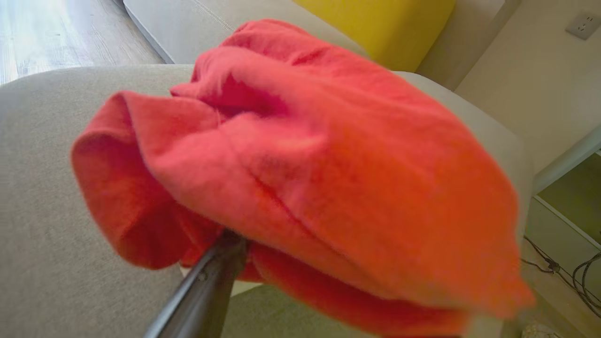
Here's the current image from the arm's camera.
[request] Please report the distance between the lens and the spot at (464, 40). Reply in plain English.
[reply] From the viewpoint of this photo, the spot at (464, 40) is 33.3 in away.
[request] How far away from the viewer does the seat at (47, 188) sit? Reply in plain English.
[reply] The estimated depth of the seat at (47, 188) from the camera is 6.1 in.
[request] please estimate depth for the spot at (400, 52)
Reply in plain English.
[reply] Measured from the camera, the spot at (400, 52) is 32.6 in away.
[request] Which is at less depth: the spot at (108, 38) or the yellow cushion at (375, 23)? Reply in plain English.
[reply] Depth-wise, of the spot at (108, 38) and the yellow cushion at (375, 23), the nearer is the yellow cushion at (375, 23).
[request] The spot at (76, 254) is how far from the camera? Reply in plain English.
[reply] The spot at (76, 254) is at a depth of 5.1 in.
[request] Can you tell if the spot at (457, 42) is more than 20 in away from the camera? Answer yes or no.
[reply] Yes
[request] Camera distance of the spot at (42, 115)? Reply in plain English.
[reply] In this image, the depth of the spot at (42, 115) is roughly 7.8 in.
